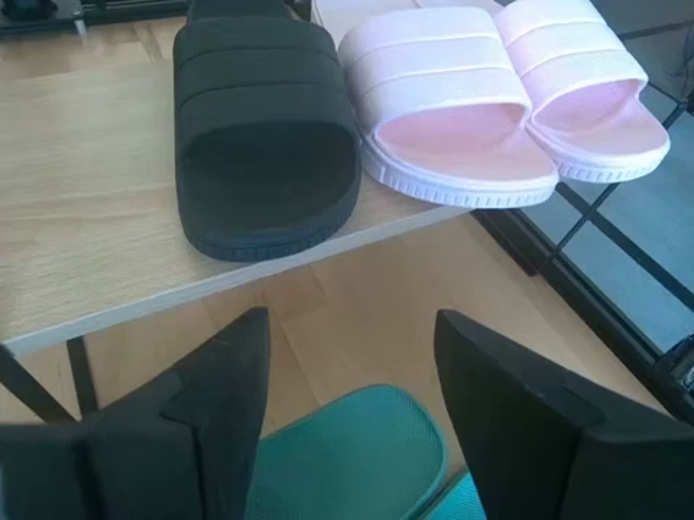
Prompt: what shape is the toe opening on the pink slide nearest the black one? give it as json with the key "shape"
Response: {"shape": "rounded arch"}

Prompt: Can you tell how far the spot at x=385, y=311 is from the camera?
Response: 393 mm

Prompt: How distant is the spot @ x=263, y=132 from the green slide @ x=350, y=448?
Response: 196 mm

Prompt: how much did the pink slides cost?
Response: can't tell from the photo

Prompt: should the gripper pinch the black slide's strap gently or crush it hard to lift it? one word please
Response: gently

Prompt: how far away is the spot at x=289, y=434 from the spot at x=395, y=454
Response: 66 mm

